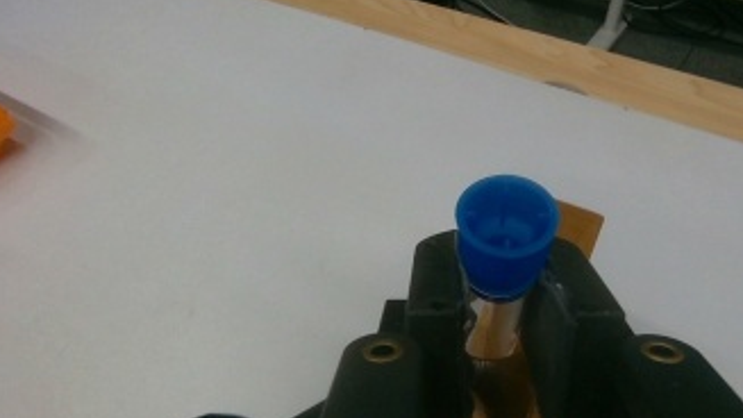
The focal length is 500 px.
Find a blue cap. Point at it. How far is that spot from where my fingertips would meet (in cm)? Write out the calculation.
Where the fingertips would meet: pixel (483, 278), depth ~ 11.2 cm
Blue cap: pixel (507, 210), depth ~ 8.3 cm
Forward = object depth - fingertip depth = 8.3 - 11.2 = -2.9 cm
Right of the fingertips ~ 0.2 cm
Down from the fingertips ~ -1.3 cm
Distance = sqrt(forward**2 + right**2 + down**2) = sqrt((-2.9)**2 + 0.2**2 + (-1.3)**2) = 3.2 cm
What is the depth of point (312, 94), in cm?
31.8
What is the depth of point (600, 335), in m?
0.074
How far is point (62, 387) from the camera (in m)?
0.194
